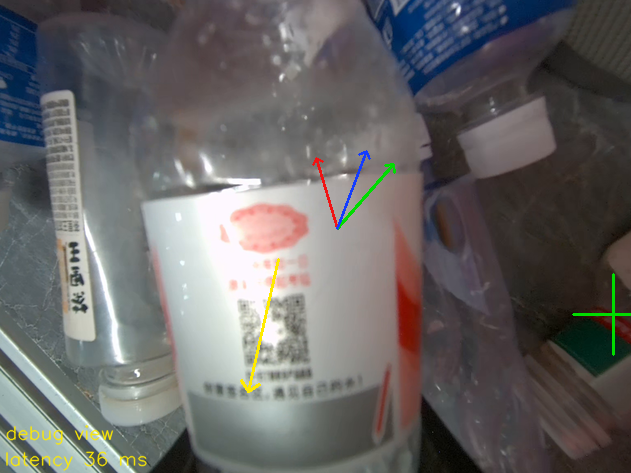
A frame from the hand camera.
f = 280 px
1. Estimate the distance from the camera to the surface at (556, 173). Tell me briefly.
It's roughly 151 mm from the lens.
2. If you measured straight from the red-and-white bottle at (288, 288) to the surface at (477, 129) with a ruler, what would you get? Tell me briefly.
The distance is about 103 mm.
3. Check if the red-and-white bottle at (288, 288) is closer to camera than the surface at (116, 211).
yes
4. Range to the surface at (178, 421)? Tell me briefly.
The surface at (178, 421) sits about 171 mm away.
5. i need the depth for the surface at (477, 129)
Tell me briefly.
I'd say 108 mm.
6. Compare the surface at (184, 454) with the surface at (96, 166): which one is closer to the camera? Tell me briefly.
Going with the surface at (184, 454).
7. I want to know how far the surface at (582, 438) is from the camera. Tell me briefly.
Looks like 129 mm.
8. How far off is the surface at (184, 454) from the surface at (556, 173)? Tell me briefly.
That's roughly 199 mm.
